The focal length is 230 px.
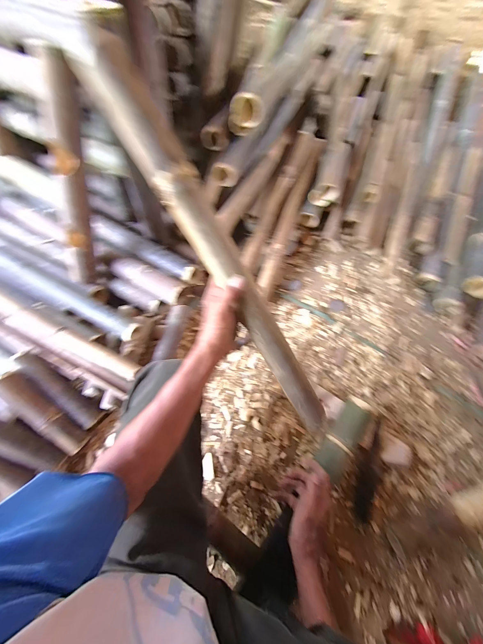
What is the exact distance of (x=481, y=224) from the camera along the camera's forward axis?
0.812 m

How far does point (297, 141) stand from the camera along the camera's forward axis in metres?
0.851

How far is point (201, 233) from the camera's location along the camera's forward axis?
1.121 ft

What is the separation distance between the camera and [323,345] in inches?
28.87

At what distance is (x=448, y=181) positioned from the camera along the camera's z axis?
2.971 feet

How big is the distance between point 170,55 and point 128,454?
1.096 m

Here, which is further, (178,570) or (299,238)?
(299,238)

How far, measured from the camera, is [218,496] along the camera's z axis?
1.912 feet

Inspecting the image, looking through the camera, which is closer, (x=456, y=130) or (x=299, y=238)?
(x=299, y=238)

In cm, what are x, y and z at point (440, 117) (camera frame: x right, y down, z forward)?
(98.6, -101.4, 114.7)

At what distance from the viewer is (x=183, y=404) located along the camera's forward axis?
1.160 ft

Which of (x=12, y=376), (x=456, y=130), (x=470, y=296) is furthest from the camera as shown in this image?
(x=456, y=130)

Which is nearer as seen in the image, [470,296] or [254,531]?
[254,531]

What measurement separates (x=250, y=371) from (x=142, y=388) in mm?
333

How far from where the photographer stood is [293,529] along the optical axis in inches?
16.38

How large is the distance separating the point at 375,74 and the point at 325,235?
1.039m

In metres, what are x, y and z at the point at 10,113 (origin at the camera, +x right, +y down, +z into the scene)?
(-0.658, -0.594, 0.658)

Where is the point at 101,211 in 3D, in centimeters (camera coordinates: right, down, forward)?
(-50.7, -39.8, 83.5)

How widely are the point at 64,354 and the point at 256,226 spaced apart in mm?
701

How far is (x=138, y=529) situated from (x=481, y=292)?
3.421ft

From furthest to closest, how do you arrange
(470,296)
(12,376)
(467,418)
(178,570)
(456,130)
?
(456,130) → (470,296) → (467,418) → (12,376) → (178,570)

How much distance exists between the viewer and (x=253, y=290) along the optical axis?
35.7 centimetres

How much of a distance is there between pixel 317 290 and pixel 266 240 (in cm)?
25.3
